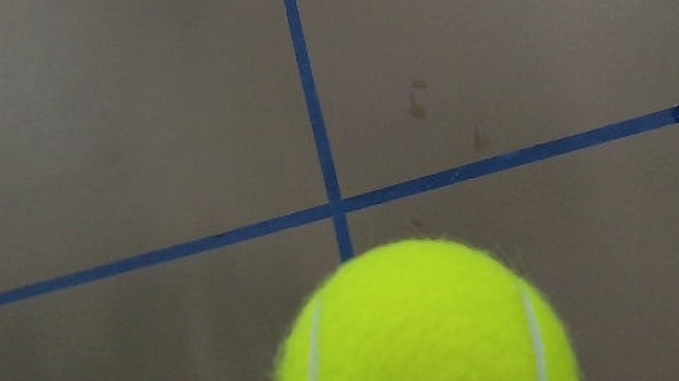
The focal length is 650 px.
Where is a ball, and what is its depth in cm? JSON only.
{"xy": [424, 344], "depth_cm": 12.7}
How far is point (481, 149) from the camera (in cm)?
43.6
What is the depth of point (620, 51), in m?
0.421
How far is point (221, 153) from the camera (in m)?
0.499
